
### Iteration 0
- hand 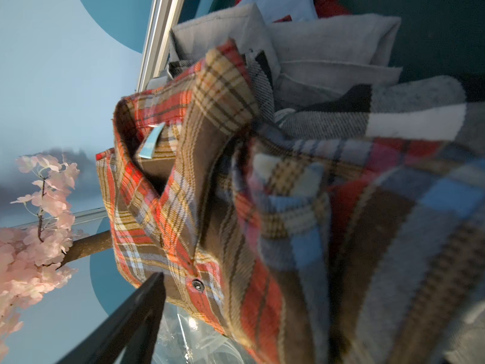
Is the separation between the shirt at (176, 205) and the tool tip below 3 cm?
no


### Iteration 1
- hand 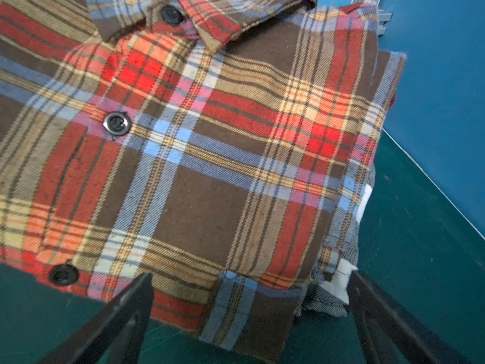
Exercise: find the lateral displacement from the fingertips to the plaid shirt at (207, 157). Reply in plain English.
About 2.5 cm left, I think.

